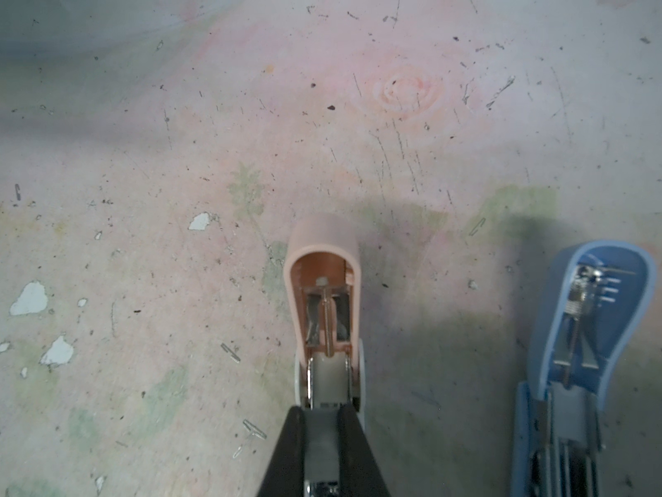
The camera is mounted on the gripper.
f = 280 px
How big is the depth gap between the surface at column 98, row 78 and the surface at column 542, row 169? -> 0.033 meters
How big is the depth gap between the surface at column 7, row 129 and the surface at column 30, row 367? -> 0.047 meters
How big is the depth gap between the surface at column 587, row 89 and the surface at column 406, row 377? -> 0.044 meters
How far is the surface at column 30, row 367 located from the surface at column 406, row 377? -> 0.189 meters
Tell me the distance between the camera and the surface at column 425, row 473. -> 0.117 meters
